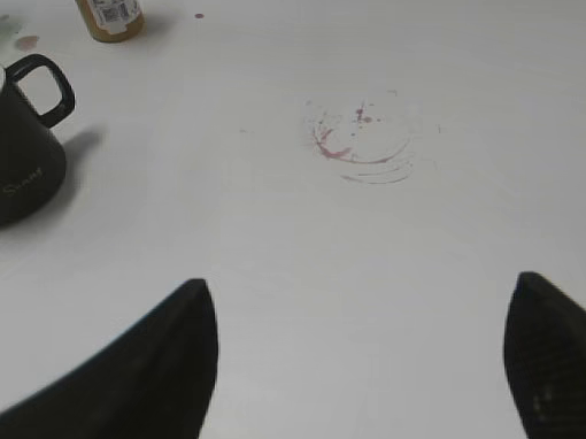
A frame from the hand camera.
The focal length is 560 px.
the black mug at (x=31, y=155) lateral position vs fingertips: left by 21.9cm
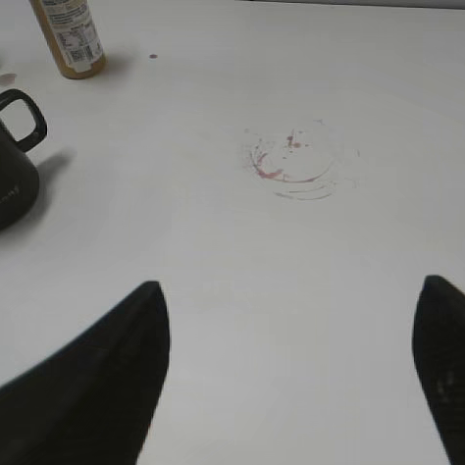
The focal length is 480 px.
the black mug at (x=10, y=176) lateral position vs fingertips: left by 21.9cm
